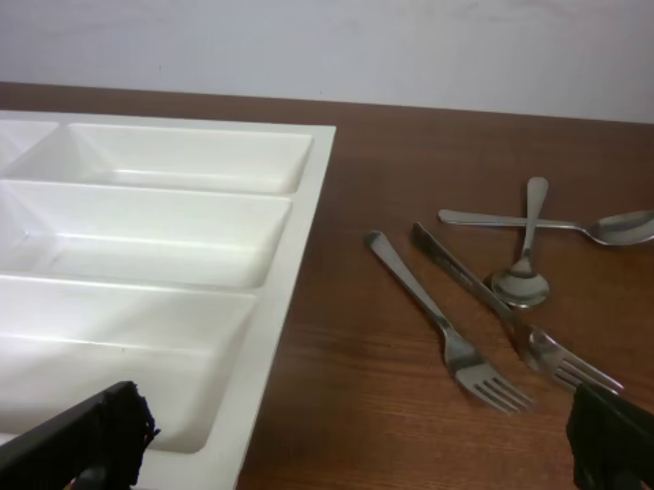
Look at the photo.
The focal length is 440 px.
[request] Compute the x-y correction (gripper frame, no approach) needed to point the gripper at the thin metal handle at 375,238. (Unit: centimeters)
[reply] It's 1.6 cm to the right and 8.0 cm down in the gripper's frame.
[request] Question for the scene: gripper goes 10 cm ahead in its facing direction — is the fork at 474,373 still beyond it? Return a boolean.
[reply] true
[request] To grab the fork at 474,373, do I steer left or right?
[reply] Pretty sure it's right.
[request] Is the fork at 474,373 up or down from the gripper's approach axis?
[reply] In the gripper frame, the vertical direction toward the fork at 474,373 is down.
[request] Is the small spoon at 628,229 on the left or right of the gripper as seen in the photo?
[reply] Right, no doubt.
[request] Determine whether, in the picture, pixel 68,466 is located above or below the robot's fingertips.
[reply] Pixel 68,466 appears below the robot's fingertips in the picture.
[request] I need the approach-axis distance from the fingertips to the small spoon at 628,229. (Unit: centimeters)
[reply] Close to 26.5 cm.
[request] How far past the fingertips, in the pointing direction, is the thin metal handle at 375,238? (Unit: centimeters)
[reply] Around 27.0 cm to go.
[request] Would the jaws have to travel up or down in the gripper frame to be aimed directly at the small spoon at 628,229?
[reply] To aim directly at the small spoon at 628,229, the end effector must shift, in its own frame, down.
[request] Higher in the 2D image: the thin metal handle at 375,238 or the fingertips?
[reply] In the 2D image, the thin metal handle at 375,238 appears higher than the fingertips.
